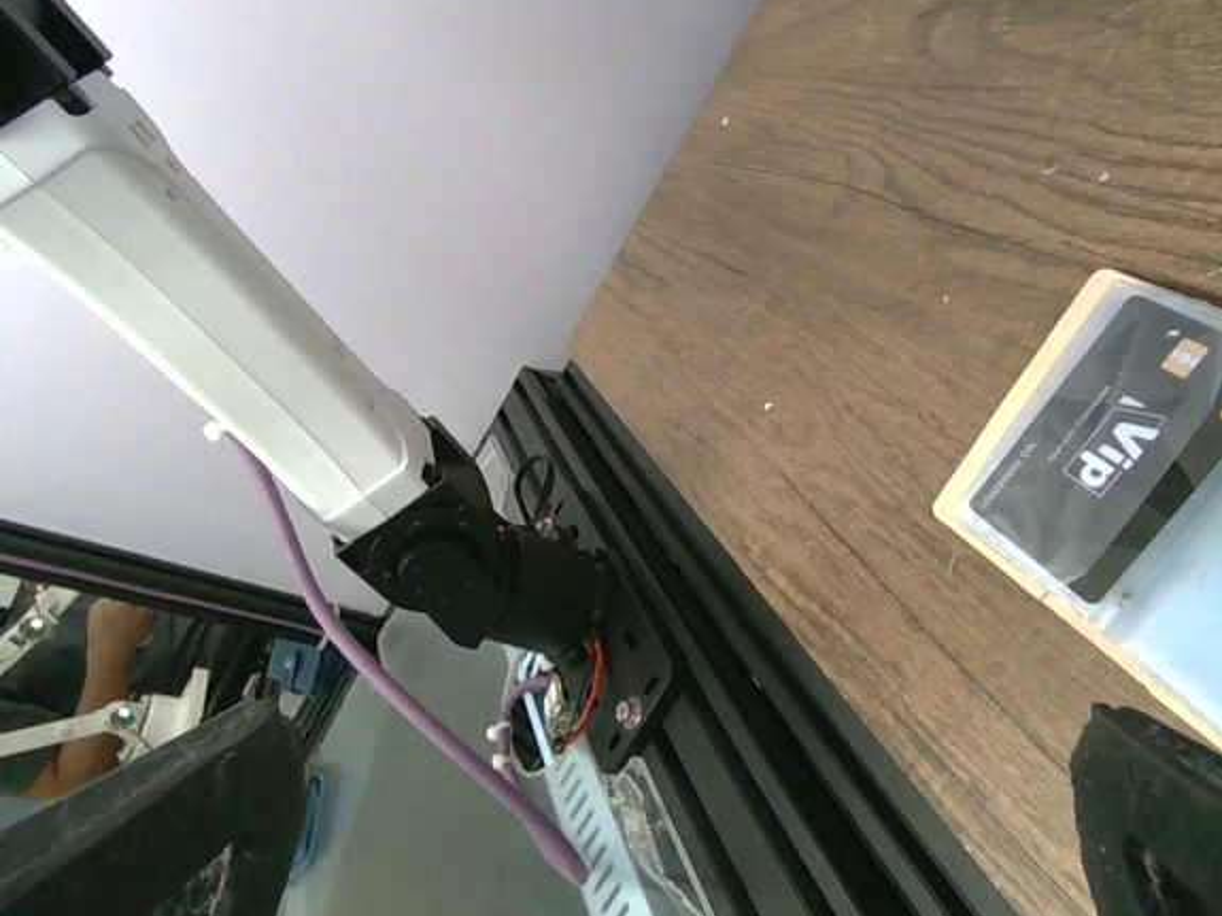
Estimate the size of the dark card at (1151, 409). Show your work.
Real size ≈ 8.5 cm
Edges: (1033, 556), (1217, 330)
Size in pixels = √((1217 − 1033)² + (556 − 330)²) = 291 px
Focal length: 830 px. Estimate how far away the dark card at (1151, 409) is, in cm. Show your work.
Distance from the camera = focal length × real size / size in pixels = 830 × 8.5 / 291 = 24.2 cm
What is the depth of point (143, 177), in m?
0.28
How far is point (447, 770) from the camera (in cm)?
56.7
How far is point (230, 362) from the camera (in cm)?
32.0
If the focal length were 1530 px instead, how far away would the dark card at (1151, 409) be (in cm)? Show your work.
Distance from the camera = focal length × real size / size in pixels = 1530 × 8.5 / 291 = 44.7 cm
